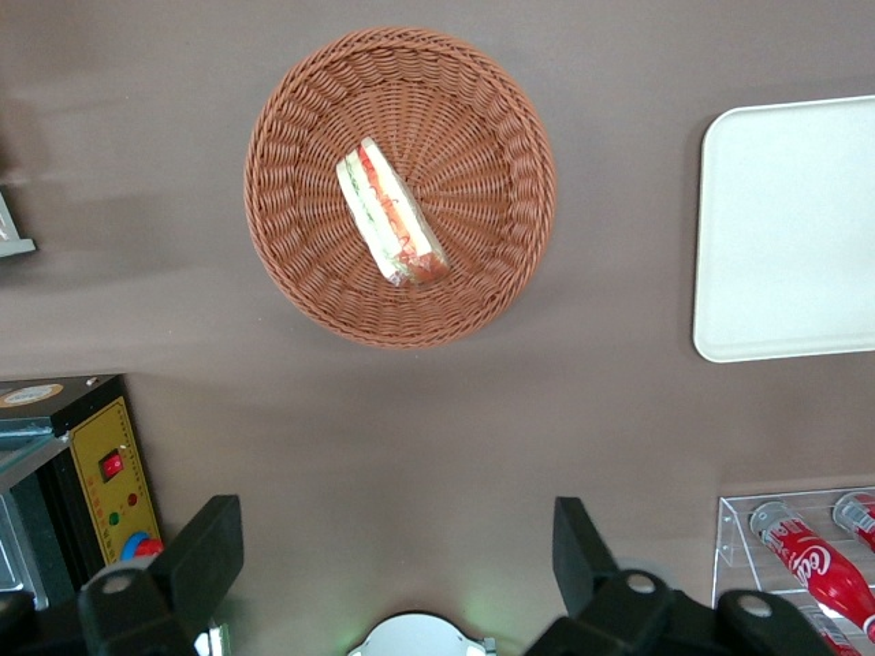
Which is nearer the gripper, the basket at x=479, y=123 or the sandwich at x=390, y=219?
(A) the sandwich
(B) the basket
(A)
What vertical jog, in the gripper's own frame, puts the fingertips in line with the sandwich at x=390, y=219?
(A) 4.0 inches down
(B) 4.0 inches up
(B)
